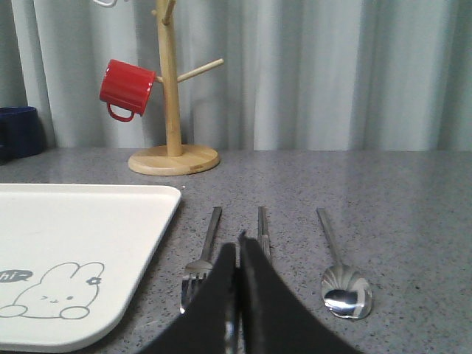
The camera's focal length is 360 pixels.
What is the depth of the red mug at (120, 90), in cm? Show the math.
Real span ~ 6.7 cm
Endpoints: (102, 84), (147, 99)
Span in pixels = sqrt((147 - 102)**2 + (99 - 84)**2) = 47 px
Depth = focal length * real span / span in pixels = 360 * 6.7 / 47 = 51.3 cm
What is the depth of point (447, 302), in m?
0.27
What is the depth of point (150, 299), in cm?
27.9
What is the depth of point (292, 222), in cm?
40.0
